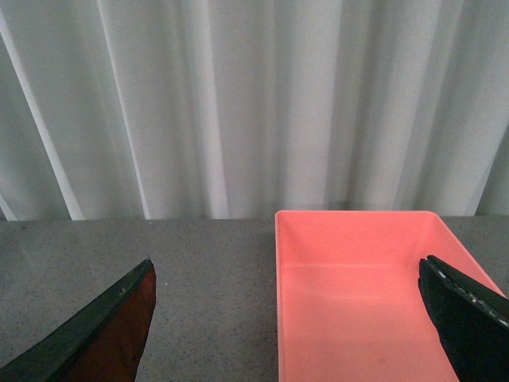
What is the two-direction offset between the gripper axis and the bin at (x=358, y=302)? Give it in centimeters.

Move the gripper 14.3 cm right and 29.9 cm down.

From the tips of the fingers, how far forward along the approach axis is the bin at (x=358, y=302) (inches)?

Looks like 9.7 in.

